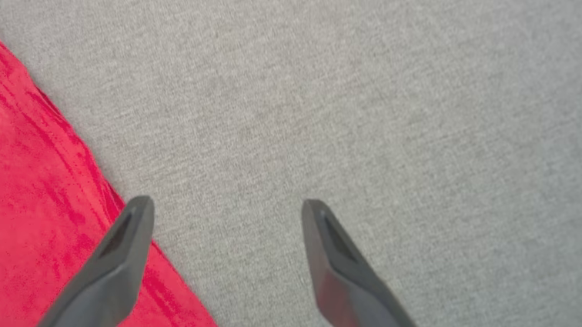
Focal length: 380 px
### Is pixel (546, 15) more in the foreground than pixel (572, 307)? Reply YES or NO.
NO

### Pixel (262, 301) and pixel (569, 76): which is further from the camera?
pixel (569, 76)

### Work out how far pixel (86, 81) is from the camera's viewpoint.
19.9 cm

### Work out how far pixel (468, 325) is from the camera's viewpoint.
16.1 cm

